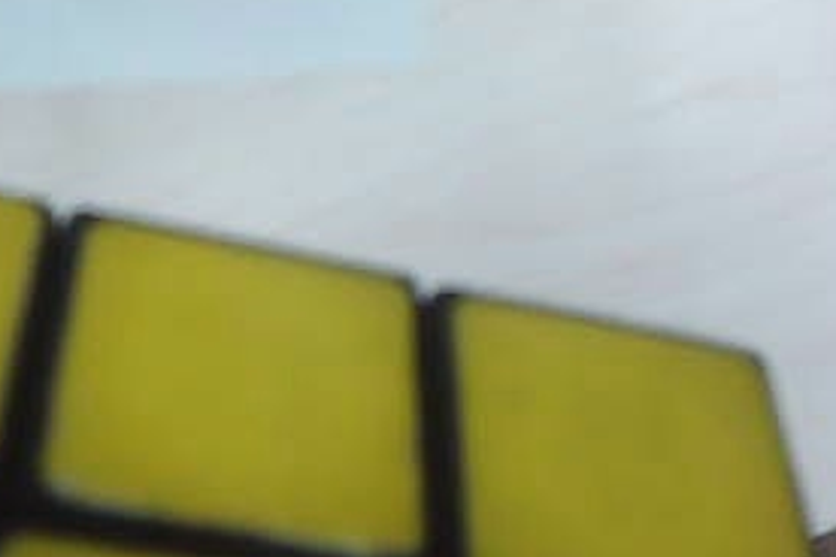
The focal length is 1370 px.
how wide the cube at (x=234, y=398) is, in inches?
0.7 in.

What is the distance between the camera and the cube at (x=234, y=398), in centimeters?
6.3 cm.

